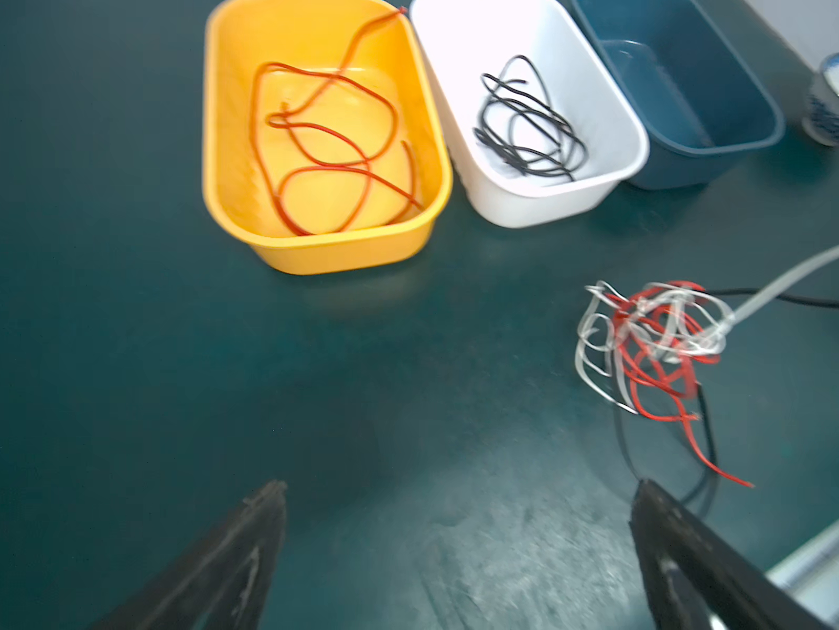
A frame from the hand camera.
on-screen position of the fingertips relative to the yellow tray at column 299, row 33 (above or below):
below
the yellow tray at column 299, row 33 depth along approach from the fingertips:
34.2 cm
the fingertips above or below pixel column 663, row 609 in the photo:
above
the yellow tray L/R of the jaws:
left
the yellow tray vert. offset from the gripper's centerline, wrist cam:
up: 15.1 cm
